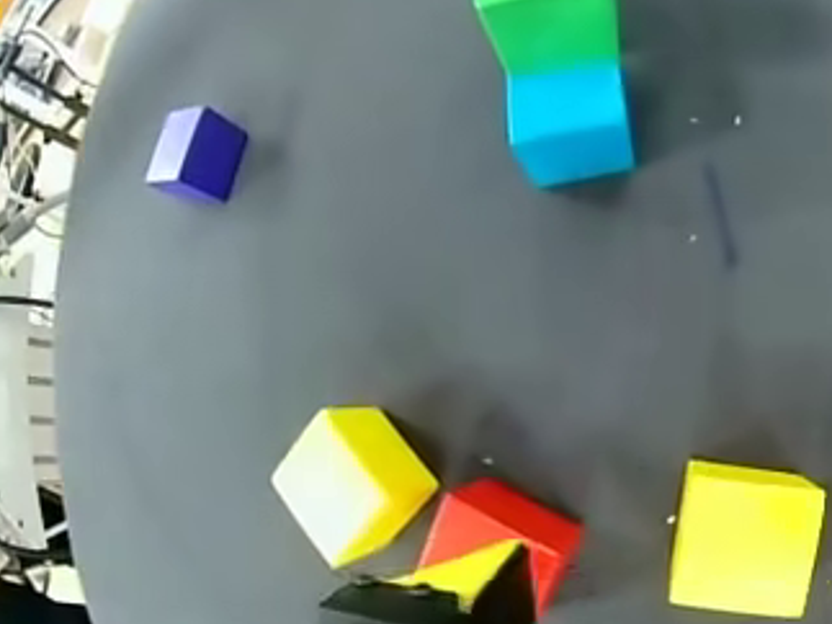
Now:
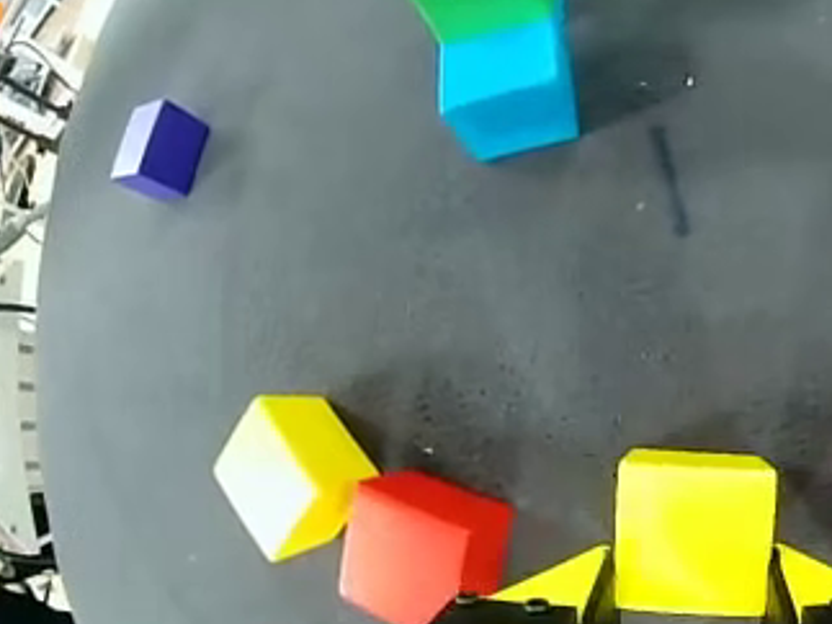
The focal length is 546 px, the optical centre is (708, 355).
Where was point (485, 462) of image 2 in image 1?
[544, 473]
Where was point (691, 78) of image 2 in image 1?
[739, 116]
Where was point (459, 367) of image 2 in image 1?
[519, 383]
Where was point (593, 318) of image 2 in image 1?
[648, 340]
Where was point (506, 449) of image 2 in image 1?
[564, 462]
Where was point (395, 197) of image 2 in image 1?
[451, 217]
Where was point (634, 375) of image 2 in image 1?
[686, 393]
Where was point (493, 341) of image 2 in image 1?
[552, 360]
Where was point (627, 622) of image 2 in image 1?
[673, 618]
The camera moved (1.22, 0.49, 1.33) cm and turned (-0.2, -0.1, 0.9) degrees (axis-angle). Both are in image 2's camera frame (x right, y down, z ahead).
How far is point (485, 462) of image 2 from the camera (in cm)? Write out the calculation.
Same point in image 1: (544, 473)
Lens distortion: too large to triangulate
Depth ≈ 12.7 cm
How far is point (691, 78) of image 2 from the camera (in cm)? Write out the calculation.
Same point in image 1: (739, 116)
Lens distortion: too large to triangulate
Depth ≈ 13.8 cm
